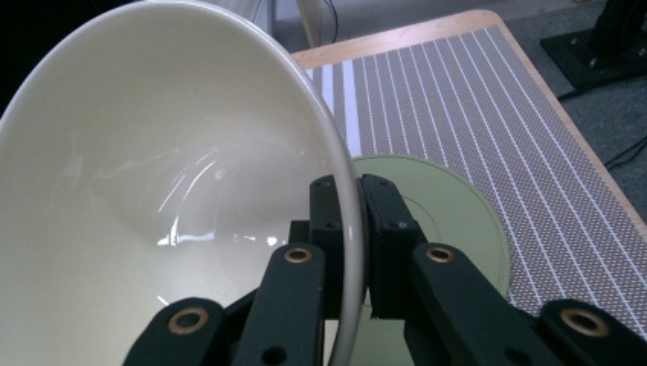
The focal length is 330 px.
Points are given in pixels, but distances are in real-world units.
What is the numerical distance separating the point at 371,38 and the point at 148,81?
12.08 inches

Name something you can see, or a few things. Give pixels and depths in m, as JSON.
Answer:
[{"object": "bowl", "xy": [153, 199], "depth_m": 0.171}]

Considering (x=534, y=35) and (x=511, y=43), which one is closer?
(x=511, y=43)

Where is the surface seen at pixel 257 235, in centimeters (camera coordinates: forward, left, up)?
(16.3, 3.2, -2.6)

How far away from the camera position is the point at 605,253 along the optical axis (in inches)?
7.32

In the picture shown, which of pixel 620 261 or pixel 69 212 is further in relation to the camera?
pixel 620 261

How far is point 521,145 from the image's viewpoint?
0.245 m

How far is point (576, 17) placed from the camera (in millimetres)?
1356

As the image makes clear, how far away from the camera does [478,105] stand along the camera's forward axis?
28.0 centimetres

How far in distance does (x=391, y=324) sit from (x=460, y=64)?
0.253 m

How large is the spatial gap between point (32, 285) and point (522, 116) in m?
0.320

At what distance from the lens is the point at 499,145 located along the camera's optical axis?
0.250 metres

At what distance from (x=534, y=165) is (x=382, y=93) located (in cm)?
14.8

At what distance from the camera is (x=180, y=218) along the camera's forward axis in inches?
6.77

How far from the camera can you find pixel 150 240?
0.564 feet

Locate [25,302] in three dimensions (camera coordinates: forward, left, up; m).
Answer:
(0.132, 0.119, -0.048)

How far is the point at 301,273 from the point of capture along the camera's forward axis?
0.215 feet

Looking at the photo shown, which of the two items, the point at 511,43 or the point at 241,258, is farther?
the point at 511,43
